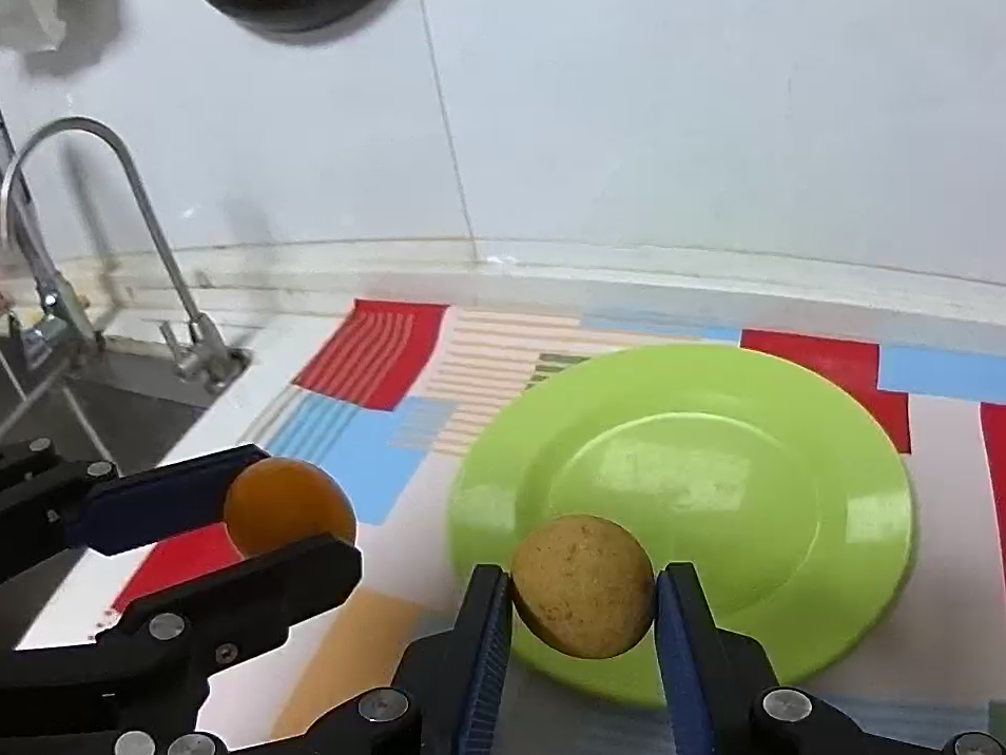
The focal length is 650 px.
Sharing only one half of the picture, left or right, which half would mostly show the orange fruit @ x=276, y=503? left
Going straight to the orange fruit @ x=276, y=503 from the yellow-green fruit @ x=581, y=575, does the wrist move toward the image's left or right side? left
If I tell you to grab whichever is farther right in the image, which do you take, the yellow-green fruit @ x=581, y=575 or the faucet @ x=206, y=355? the yellow-green fruit
Suppose the image is cut in two down the middle and only the right piece is saved. Is the part of the green plate @ x=733, y=461 in the saved piece? yes
Does `assert z(the faucet @ x=206, y=355) >= z(the orange fruit @ x=276, y=503)` pass, with z the distance along the camera's optical axis? yes
